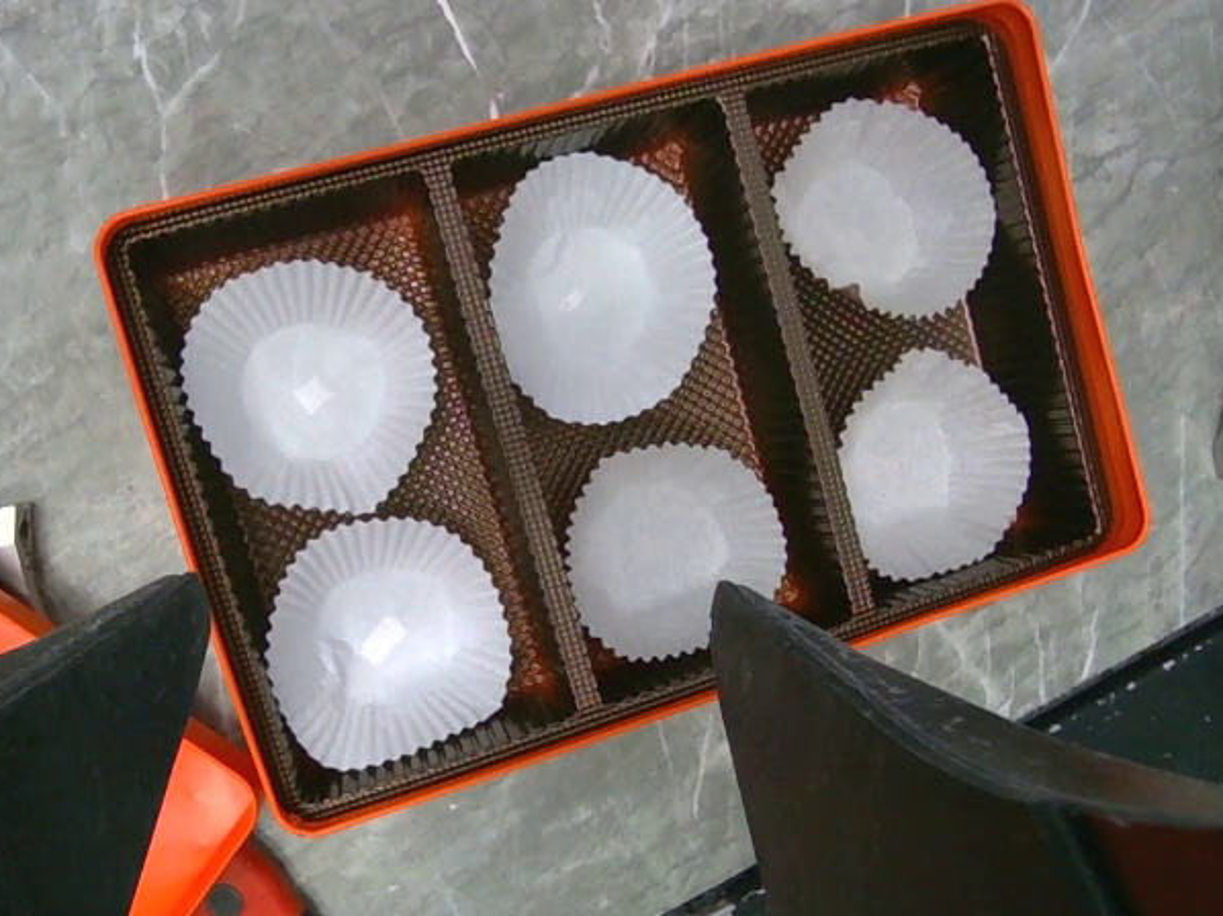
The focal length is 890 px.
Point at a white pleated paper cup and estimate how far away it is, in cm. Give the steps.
Pixel: (604, 275)
Opposite edges: (603, 158), (603, 422)
Apparent size = 422 - 158 = 264 px
Actual size ≈ 9.3 cm
Depth = focal length * actual size / apparent size = 890 * 9.3 / 264 = 31.4 cm
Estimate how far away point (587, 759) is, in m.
0.347
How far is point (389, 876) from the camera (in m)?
0.337
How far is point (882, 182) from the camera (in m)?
0.340
